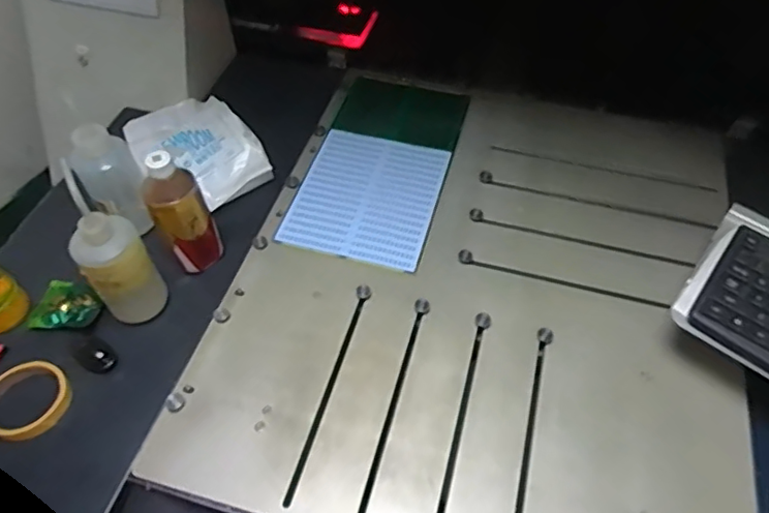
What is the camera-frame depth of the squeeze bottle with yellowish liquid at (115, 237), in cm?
69.9
